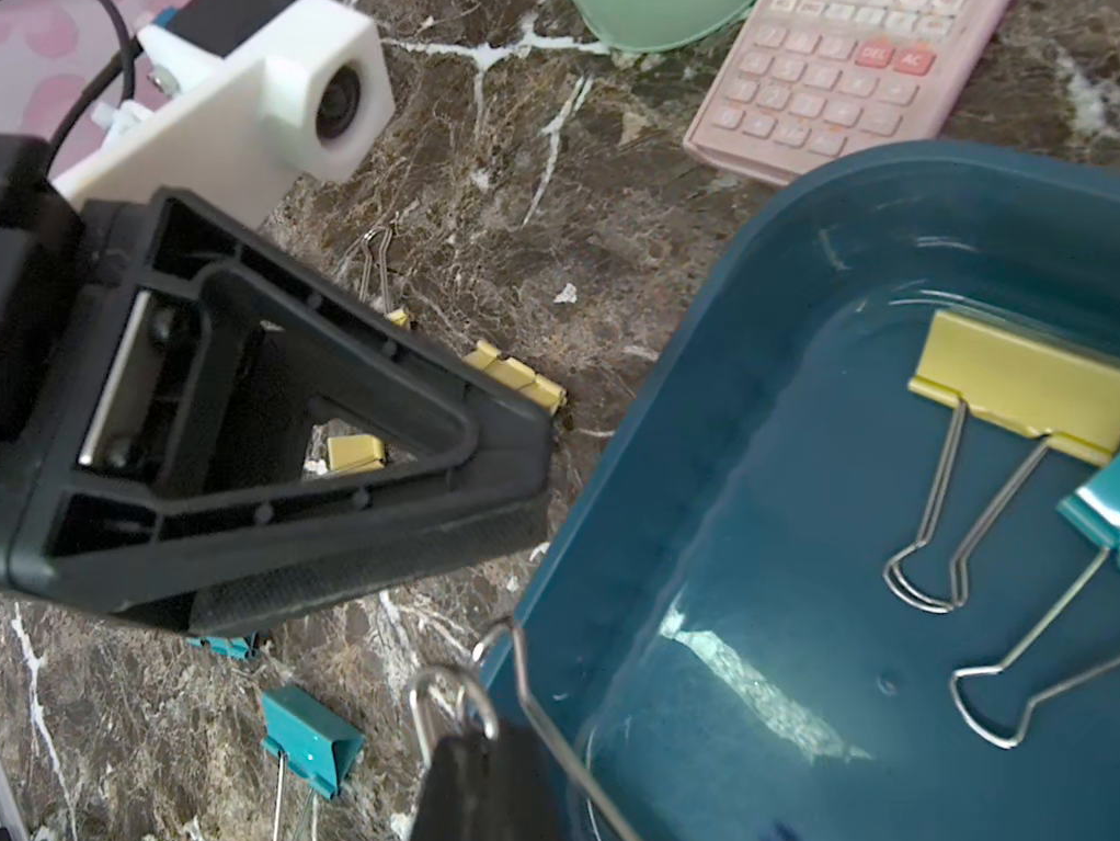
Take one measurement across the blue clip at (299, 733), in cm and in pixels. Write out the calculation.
True size ≈ 5.0 cm
Edges: (262, 706), (348, 769)
Size in the image = √((348 − 262)² + (769 − 706)²) = 107 px
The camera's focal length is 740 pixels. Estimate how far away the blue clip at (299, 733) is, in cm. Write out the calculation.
Depth = focal length × true size / size in the image = 740 × 5.0 / 107 = 34.6 cm
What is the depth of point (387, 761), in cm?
31.5
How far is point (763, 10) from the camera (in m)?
0.285
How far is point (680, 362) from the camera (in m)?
0.214
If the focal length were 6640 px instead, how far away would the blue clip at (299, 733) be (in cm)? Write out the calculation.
Depth = focal length × true size / size in the image = 6640 × 5.0 / 107 = 310.3 cm
